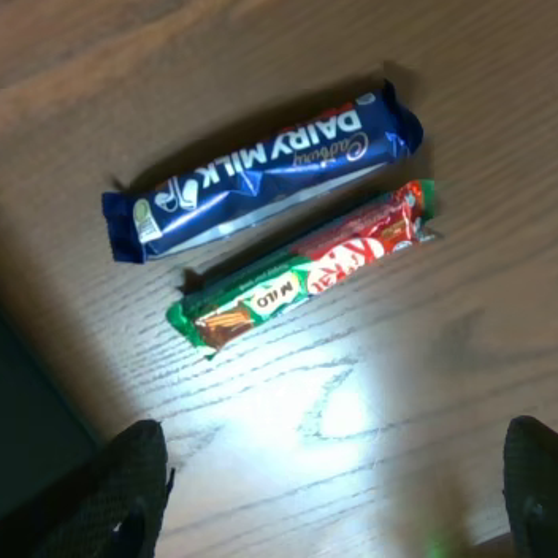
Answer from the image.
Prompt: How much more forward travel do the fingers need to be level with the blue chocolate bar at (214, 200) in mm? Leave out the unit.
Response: 143

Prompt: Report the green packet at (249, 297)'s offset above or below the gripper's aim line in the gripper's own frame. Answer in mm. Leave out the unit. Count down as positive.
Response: 41

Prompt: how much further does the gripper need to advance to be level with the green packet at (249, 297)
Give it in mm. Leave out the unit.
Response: 143

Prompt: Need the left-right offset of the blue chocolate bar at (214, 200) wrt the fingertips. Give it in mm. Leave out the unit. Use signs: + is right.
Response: -50

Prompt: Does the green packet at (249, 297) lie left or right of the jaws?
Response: left

